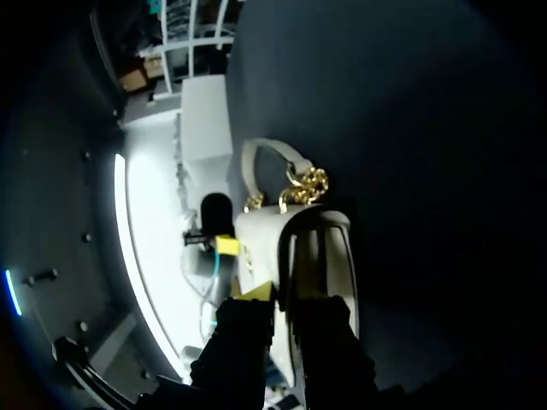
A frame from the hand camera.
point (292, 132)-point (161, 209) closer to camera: point (292, 132)
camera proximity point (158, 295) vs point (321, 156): point (321, 156)
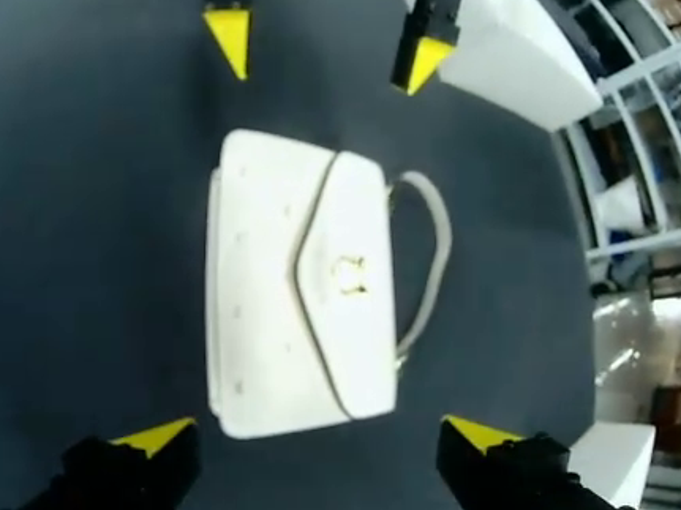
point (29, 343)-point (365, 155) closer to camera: point (29, 343)
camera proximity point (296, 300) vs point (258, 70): point (296, 300)
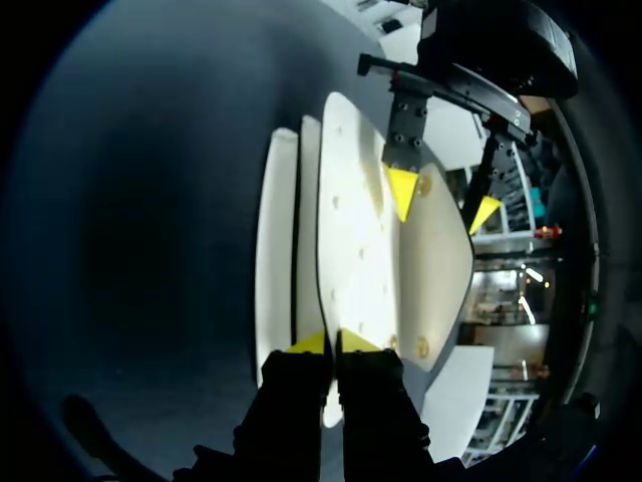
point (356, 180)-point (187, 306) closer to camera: point (187, 306)
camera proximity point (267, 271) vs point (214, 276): point (214, 276)
